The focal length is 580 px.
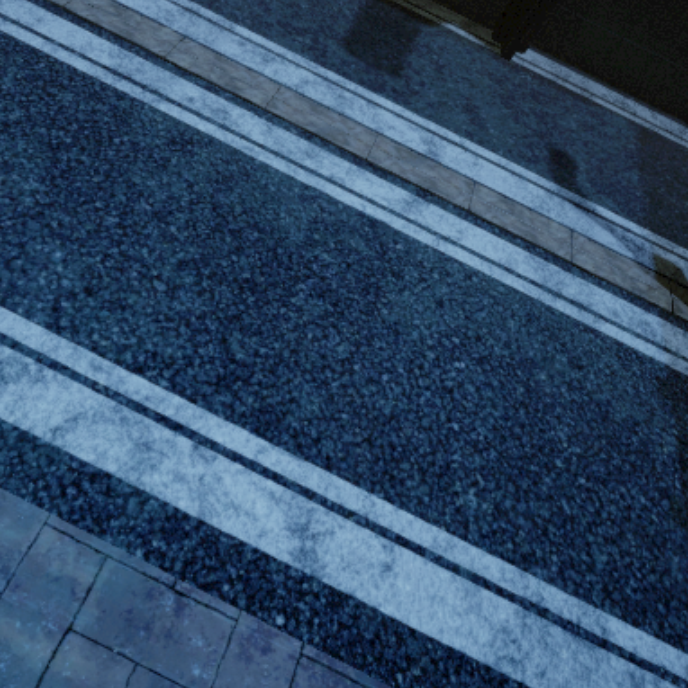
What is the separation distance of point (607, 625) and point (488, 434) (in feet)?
4.83

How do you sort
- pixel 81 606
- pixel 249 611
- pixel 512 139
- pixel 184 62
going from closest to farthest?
pixel 81 606 < pixel 249 611 < pixel 184 62 < pixel 512 139

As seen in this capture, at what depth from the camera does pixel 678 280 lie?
7499mm

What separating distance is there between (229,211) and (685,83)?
8451mm

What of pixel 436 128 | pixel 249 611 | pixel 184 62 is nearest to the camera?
pixel 249 611

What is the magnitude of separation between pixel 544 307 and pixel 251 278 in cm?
308

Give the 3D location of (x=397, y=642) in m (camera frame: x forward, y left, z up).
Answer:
(3.73, -0.29, -1.83)

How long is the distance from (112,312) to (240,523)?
1.78 meters

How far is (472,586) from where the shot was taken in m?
4.15

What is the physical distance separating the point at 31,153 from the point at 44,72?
3.91 ft

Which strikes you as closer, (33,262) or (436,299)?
(33,262)

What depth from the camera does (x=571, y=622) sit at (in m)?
4.33

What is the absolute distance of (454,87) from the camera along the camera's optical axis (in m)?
8.11

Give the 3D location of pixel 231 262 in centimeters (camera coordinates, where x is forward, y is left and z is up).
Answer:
(482, 99, 71)

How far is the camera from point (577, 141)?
28.0ft

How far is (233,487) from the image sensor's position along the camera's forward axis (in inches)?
149

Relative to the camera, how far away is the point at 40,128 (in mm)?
4745

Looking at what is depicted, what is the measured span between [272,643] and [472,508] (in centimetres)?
181

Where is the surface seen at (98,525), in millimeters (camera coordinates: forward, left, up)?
(3299, 1480, -1081)

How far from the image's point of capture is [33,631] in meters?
2.89

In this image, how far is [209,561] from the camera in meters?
3.48

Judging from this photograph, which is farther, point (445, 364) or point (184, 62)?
point (184, 62)
